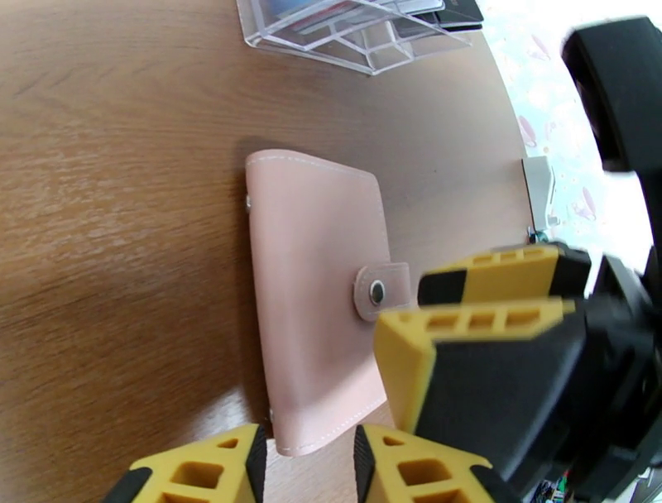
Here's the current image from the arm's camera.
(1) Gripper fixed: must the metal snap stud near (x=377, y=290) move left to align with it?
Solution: yes
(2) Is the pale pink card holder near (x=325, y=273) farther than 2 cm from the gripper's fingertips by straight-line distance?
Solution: yes
